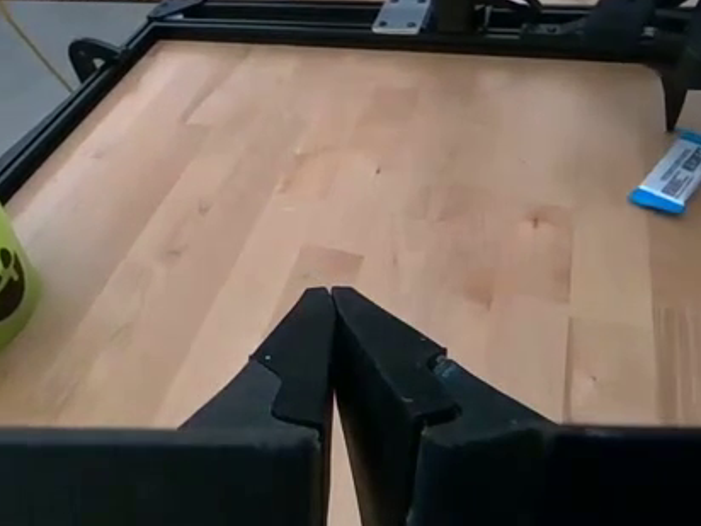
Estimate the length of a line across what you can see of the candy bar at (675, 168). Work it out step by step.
Actual size: about 3.1 cm
Opposite edges: (662, 158), (698, 186)
Apparent size = sqrt((698 - 662)^2 + (186 - 158)^2) = 46 px
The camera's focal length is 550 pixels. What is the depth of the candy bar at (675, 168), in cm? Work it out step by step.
Depth = focal length * actual size / apparent size = 550 * 3.1 / 46 = 37.1 cm
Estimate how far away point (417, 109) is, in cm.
52.4
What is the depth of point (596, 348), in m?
0.334
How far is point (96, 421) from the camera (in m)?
0.357
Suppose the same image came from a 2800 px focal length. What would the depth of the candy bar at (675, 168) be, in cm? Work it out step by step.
Depth = focal length * actual size / apparent size = 2800 * 3.1 / 46 = 188.7 cm
